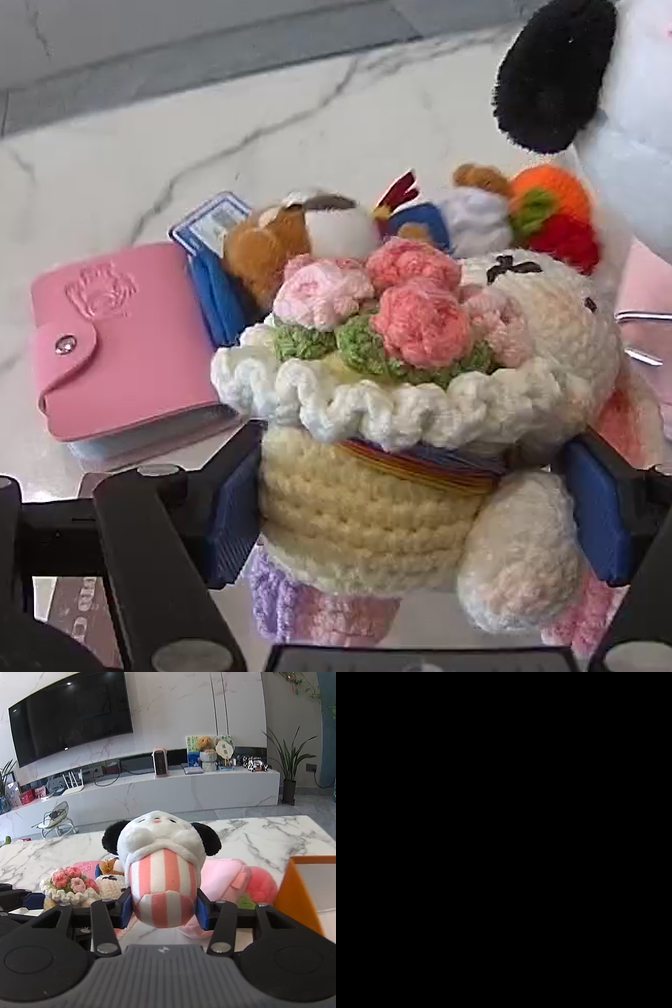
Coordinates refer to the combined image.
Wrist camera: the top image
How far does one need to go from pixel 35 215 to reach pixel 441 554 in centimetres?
35.9

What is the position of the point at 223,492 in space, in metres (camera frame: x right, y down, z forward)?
(-0.017, 0.024, 0.116)

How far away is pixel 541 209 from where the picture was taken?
31.6 centimetres

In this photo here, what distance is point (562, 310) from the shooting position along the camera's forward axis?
0.156 m

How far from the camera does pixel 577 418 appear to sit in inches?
5.24

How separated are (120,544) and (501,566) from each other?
0.205 ft

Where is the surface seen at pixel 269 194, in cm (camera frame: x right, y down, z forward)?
(-3.6, -7.4, 40.3)

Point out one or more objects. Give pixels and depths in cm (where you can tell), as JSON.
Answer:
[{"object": "pink snap-button card wallet", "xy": [118, 350], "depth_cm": 30.8}, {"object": "blue card", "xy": [208, 226]}, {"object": "brown plush", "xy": [268, 251]}]

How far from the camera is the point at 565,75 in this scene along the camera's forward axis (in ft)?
0.507

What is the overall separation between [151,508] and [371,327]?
48 mm

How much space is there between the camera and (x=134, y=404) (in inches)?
11.37

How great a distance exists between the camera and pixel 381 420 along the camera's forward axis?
11.8 centimetres

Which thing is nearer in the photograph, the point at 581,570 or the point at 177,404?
the point at 581,570

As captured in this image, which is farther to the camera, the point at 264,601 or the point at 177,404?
the point at 177,404

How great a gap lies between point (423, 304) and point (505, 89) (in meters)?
0.065

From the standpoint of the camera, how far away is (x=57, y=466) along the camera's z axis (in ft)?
0.979

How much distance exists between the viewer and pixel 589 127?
0.162 metres
